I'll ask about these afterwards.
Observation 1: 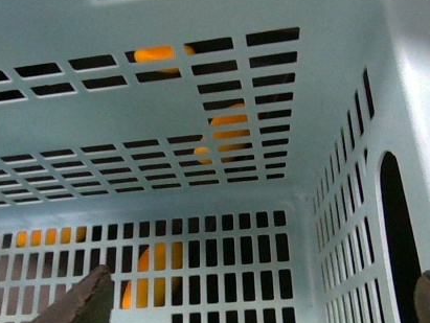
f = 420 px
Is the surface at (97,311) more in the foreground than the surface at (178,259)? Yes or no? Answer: yes
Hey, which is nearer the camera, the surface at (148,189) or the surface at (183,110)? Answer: the surface at (183,110)
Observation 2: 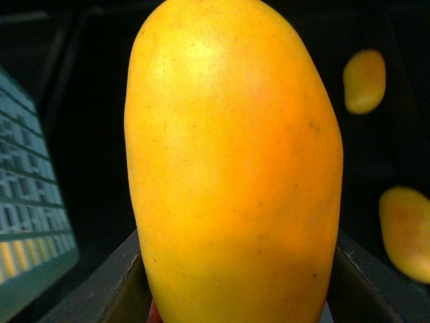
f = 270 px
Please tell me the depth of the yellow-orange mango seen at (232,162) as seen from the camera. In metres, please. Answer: 0.059 metres
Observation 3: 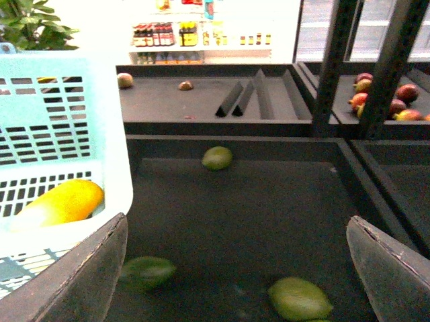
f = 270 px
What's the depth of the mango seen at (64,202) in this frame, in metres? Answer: 0.337 metres
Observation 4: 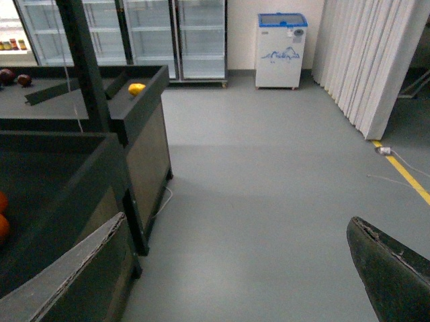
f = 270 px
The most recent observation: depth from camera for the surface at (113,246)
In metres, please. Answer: 0.086 metres
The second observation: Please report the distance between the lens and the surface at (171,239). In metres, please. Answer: 0.063 metres
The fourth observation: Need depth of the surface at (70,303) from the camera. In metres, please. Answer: 0.067 metres
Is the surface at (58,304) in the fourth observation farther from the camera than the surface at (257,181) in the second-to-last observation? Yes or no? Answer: no
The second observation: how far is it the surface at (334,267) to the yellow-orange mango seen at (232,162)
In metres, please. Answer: 0.050 metres
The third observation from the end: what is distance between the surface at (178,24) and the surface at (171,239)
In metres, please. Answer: 0.051 metres
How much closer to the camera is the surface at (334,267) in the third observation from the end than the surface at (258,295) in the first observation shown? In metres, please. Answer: 0.235 metres
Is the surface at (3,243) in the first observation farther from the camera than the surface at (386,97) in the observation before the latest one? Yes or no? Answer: no
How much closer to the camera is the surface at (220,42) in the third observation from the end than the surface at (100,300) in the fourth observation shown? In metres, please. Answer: 0.021 metres
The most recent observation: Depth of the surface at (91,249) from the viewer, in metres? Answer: 0.077 metres
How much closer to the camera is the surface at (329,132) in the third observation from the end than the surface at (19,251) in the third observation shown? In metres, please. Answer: 0.122 metres
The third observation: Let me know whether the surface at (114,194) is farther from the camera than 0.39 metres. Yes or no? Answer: no
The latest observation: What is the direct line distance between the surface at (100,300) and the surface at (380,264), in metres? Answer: 0.087 metres
